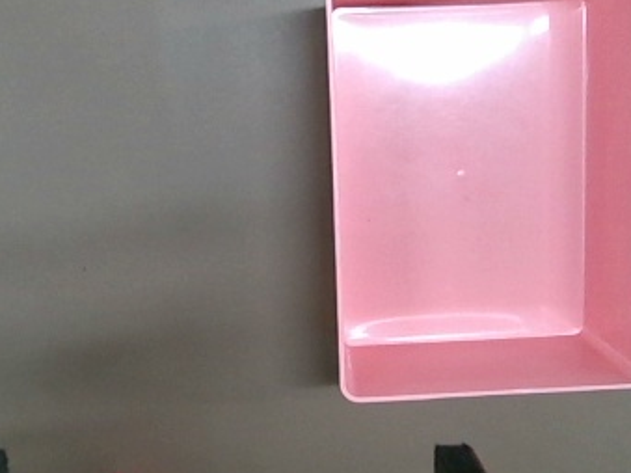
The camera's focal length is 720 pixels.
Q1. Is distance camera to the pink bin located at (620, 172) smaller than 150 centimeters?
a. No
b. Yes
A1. b. Yes

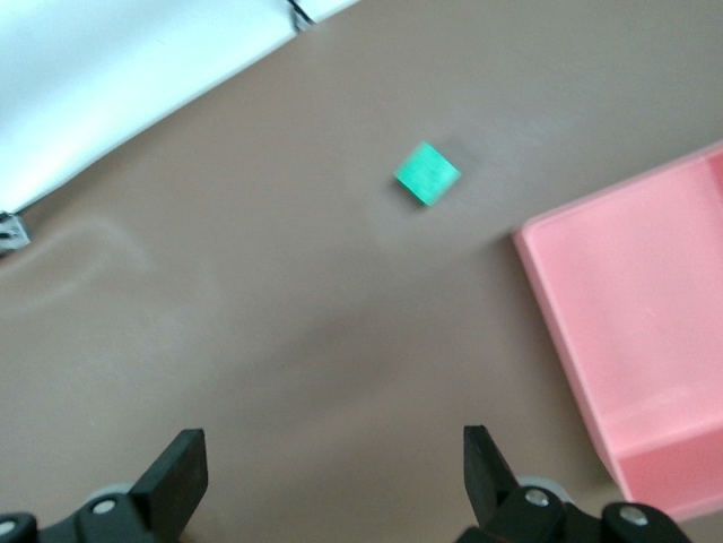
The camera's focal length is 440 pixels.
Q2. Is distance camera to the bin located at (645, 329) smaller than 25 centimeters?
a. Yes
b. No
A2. b. No

